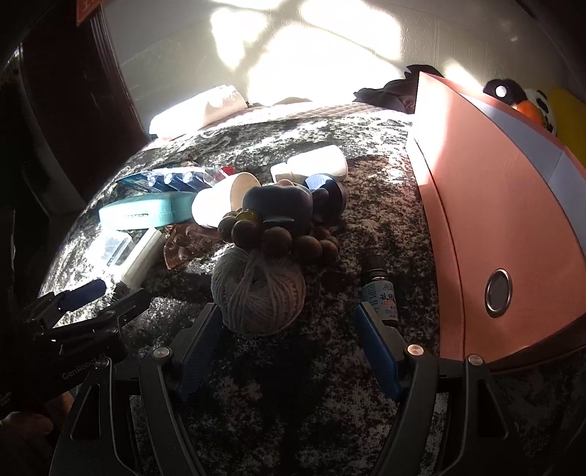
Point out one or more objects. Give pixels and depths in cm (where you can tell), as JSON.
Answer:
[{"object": "pink box", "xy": [495, 219]}, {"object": "white bottle", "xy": [314, 164], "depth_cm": 22.1}, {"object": "small dark bottle", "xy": [378, 293], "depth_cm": 14.5}, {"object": "grey yarn ball", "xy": [258, 293], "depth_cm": 13.1}]

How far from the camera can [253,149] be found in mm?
324

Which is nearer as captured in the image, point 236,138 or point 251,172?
point 251,172

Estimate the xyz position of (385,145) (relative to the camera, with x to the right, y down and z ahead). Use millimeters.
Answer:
(147, -156, 289)

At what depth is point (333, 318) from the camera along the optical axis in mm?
157

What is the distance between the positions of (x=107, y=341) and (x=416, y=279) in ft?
0.758

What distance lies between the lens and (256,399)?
12.7 centimetres

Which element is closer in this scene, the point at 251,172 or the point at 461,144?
the point at 461,144

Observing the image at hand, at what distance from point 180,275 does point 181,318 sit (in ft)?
0.149

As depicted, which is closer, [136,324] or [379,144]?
[136,324]

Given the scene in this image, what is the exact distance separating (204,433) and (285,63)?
721mm

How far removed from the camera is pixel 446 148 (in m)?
0.155

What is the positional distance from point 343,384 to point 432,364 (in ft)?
0.271

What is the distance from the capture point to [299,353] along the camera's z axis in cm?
14.5

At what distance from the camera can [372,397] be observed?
11.7cm

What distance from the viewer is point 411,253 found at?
0.588 ft

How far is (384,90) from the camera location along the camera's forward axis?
1.330 ft

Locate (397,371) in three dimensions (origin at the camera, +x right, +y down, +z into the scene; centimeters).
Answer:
(3.9, 4.4, 6.5)
